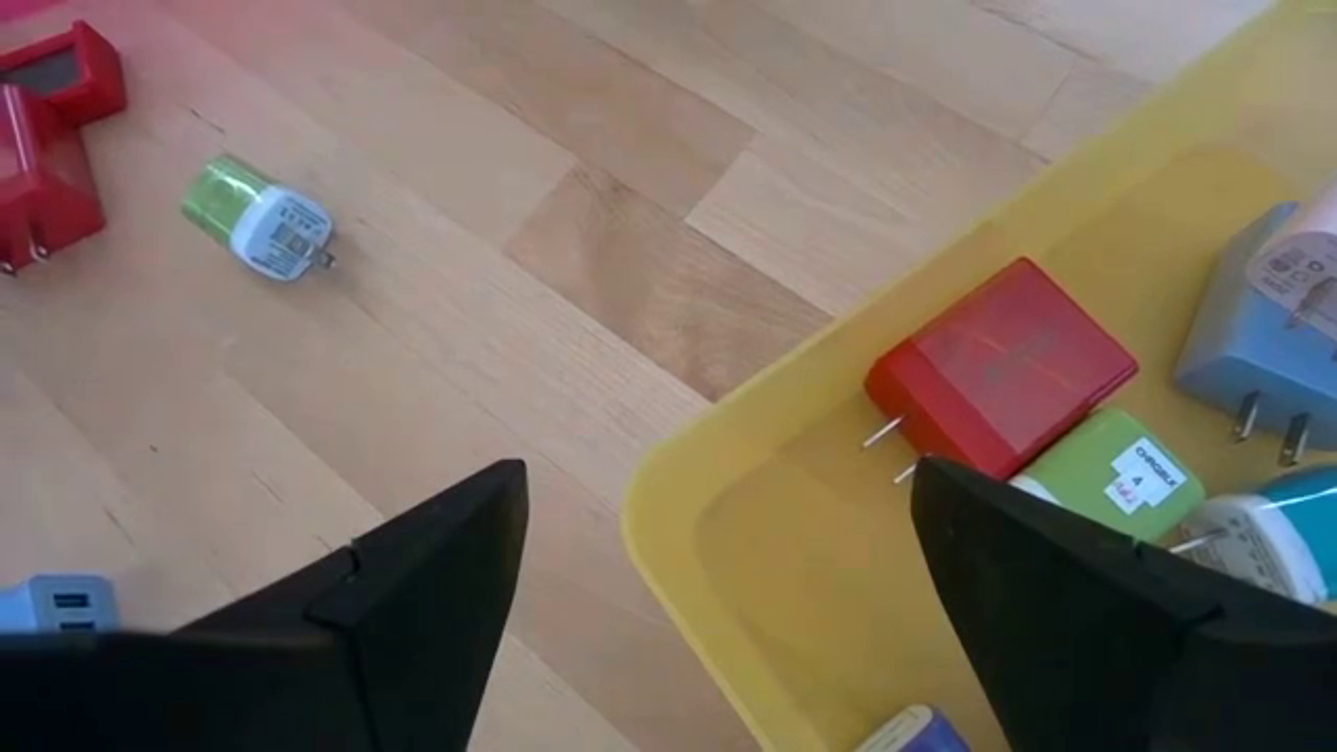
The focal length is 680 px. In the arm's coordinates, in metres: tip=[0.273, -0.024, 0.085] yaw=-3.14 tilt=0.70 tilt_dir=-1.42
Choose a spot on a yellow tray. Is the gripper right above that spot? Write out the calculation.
Yellow tray: pixel (767, 533)
Where the gripper would land: (743, 546)
Gap right in the picture ≈ 0.008 m
Gap up in the picture ≈ 0.004 m
Picture right, in the arm's axes = (cos(yaw), sin(yaw)) = (cos(-3.14), sin(-3.14)) = (-1.000, -0.002)
Picture up, in the arm's axes = (-sin(yaw), cos(yaw)) = (0.002, -1.000)
Move = gap right × picture right + gap up × picture up = 0.008 × (-1.000, -0.002) + 0.004 × (0.002, -1.000) = (-0.008, -0.004) m
New position = tip + move = (0.273, -0.024) + (-0.008, -0.004) = (0.265, -0.028) m
Distance to move = √((-0.008)² + (-0.004)²) = 0.009 m
Lined up (within 0.02 m)? 0.009 < 0.02, so yes
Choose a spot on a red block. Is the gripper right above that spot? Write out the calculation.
Red block: pixel (999, 374)
Where the gripper would land: (743, 546)
Gap right in the picture ≈ 0.071 m
Gap up in the picture ≈ 0.043 m
Picture right, in the arm's axes = (cos(yaw), sin(yaw)) = (cos(-3.14), sin(-3.14)) = (-1.000, -0.002)
Picture up, in the arm's axes = (-sin(yaw), cos(yaw)) = (0.002, -1.000)
Move = gap right × picture right + gap up × picture up = 0.071 × (-1.000, -0.002) + 0.043 × (0.002, -1.000) = (-0.071, -0.043) m
New position = tip + move = (0.273, -0.024) + (-0.071, -0.043) = (0.202, -0.067) m
Distance to move = √((-0.071)² + (-0.043)²) = 0.083 m
Lined up (within 0.02 m)? 0.083 ≥ 0.02, so no
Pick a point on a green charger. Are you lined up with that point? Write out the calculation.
Green charger: pixel (1108, 473)
Where the gripper would land: (743, 546)
Gap right in the picture ≈ 0.093 m
Gap up in the picture ≈ 0.015 m
Picture right, in the arm's axes = (cos(yaw), sin(yaw)) = (cos(-3.14), sin(-3.14)) = (-1.000, -0.002)
Picture up, in the arm's axes = (-sin(yaw), cos(yaw)) = (0.002, -1.000)
Move = gap right × picture right + gap up × picture up = 0.093 × (-1.000, -0.002) + 0.015 × (0.002, -1.000) = (-0.093, -0.015) m
New position = tip + move = (0.273, -0.024) + (-0.093, -0.015) = (0.180, -0.039) m
Distance to move = √((-0.093)² + (-0.015)²) = 0.094 m
Lined up (within 0.02 m)? 0.094 ≥ 0.02, so no
